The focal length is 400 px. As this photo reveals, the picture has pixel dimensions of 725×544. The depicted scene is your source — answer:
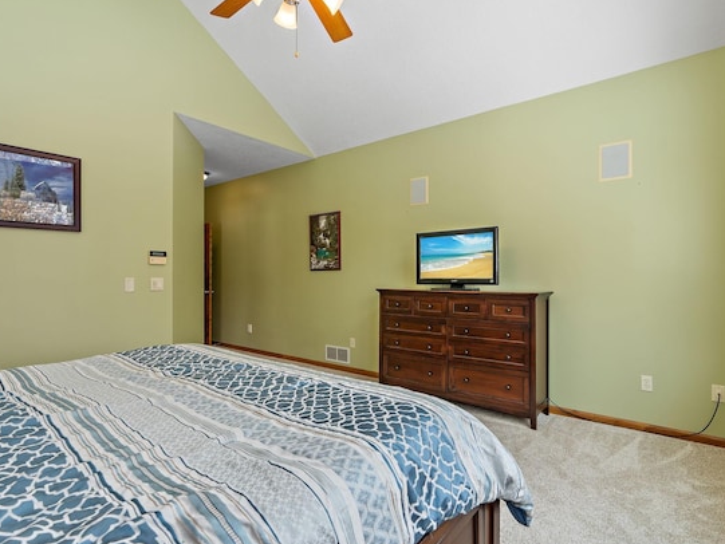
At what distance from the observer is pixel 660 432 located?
2.94 meters

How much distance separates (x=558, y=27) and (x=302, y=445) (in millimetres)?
3265

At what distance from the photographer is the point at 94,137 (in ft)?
9.50

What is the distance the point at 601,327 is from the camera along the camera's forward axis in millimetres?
3183

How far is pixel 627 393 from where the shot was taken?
10.1 ft

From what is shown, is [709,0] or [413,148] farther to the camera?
[413,148]

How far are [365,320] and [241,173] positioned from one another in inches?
107

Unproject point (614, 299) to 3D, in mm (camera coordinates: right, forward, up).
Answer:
(1897, 3127, -207)

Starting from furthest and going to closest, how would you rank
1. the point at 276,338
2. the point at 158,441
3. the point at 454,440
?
the point at 276,338
the point at 454,440
the point at 158,441

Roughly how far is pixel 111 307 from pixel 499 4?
3.60 m

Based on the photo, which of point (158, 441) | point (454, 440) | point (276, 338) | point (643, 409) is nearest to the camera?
point (158, 441)

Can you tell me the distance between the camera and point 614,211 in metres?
3.12

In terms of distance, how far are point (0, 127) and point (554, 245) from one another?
4.04 metres

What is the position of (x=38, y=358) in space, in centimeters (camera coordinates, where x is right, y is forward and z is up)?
(-219, 263, -58)

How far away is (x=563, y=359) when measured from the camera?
334cm

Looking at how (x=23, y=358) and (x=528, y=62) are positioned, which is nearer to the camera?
(x=23, y=358)

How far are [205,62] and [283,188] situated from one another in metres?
1.81

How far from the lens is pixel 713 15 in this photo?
2.63 metres

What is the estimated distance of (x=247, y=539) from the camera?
0.67m

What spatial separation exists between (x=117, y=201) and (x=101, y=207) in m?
0.13

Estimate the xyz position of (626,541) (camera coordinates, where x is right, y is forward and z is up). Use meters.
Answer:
(1.12, 1.77, -1.15)

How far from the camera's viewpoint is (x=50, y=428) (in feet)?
3.47
